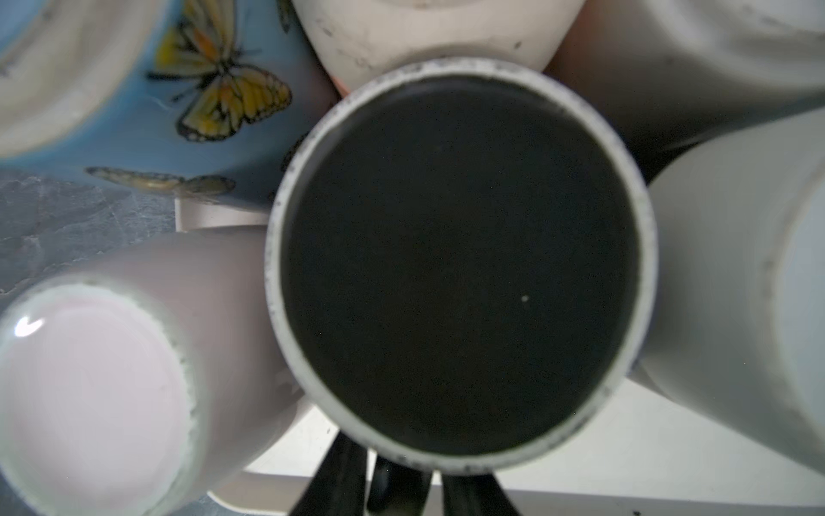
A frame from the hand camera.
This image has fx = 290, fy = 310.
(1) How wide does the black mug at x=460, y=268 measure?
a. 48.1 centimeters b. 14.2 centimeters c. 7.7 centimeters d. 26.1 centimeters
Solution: c.
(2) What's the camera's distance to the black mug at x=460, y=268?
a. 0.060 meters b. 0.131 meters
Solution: a.
